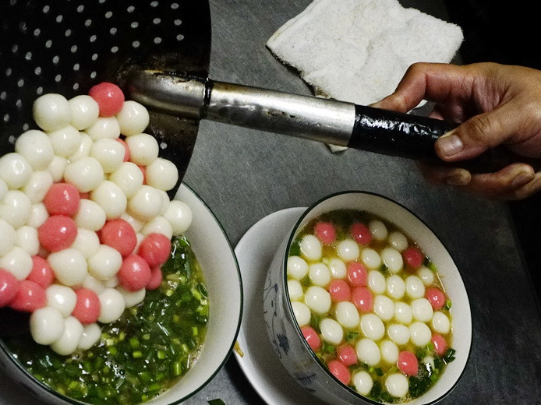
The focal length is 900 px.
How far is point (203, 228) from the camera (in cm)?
60.4
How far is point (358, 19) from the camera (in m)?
0.839
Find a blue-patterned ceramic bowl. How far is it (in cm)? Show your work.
Pixel: (303, 352)
Edges: (303, 386), (427, 227)
Apparent size = √((427 - 303)² + (386 - 227)²) = 202 px
Physical size ≈ 13.9 cm
Distance = focal length × physical size / apparent size = 900 × 13.9 / 202 = 61.9 cm
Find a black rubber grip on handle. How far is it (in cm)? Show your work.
Pixel: (414, 139)
Edges: (355, 124), (513, 161)
Apparent size = √((513 - 355)² + (161 - 124)²) = 162 px
Physical size ≈ 10.9 cm
Distance = focal length × physical size / apparent size = 900 × 10.9 / 162 = 60.6 cm
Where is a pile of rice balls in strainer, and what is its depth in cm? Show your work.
Pixel: (74, 216)
Edges: (37, 342), (115, 86)
Apparent size = √((115 - 37)² + (342 - 86)²) = 268 px
Physical size ≈ 16.1 cm
Distance = focal length × physical size / apparent size = 900 × 16.1 / 268 = 54.1 cm
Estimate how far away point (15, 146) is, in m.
0.537
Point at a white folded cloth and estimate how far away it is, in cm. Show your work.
Pixel: (360, 37)
Edges: (266, 43), (461, 33)
Apparent size = √((461 - 266)² + (43 - 33)²) = 195 px
Physical size ≈ 17.8 cm
Distance = focal length × physical size / apparent size = 900 × 17.8 / 195 = 82.2 cm
